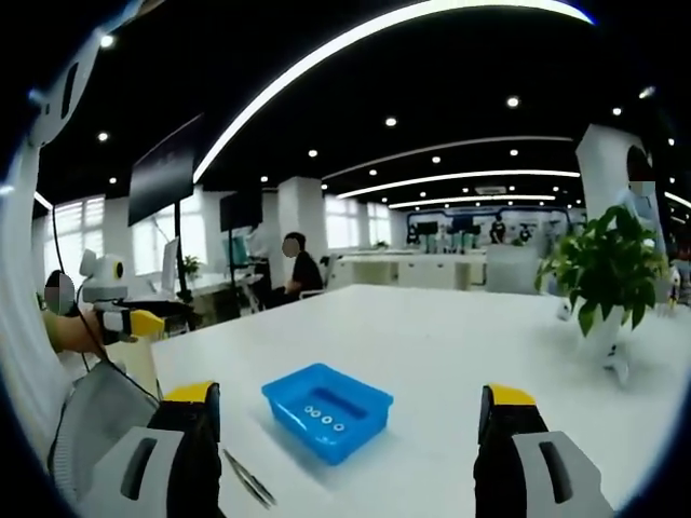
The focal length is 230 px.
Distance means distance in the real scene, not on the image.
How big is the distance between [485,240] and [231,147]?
5442 millimetres

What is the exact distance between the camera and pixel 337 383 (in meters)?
0.347

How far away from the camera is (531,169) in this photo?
3.050 metres

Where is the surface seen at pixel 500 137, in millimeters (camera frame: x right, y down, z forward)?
(2342, -2157, 2451)

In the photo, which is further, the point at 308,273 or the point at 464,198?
the point at 464,198

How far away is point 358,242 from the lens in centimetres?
556.1

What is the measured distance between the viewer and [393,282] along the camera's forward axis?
410.6 cm

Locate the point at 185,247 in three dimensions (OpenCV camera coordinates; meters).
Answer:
(-3.031, -0.540, 3.408)

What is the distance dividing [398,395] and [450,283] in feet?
7.922

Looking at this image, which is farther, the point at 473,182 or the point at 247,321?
the point at 473,182

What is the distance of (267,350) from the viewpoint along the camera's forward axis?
0.554 meters

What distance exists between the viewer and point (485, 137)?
8.408ft

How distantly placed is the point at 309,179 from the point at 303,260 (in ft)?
8.605

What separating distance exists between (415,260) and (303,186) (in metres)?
2.649

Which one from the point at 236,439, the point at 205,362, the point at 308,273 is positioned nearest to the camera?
the point at 236,439

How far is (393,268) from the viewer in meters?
4.022

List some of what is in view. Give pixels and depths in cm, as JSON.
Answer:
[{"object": "container", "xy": [326, 408], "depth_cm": 32.5}]

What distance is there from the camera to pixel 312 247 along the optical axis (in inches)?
171.06
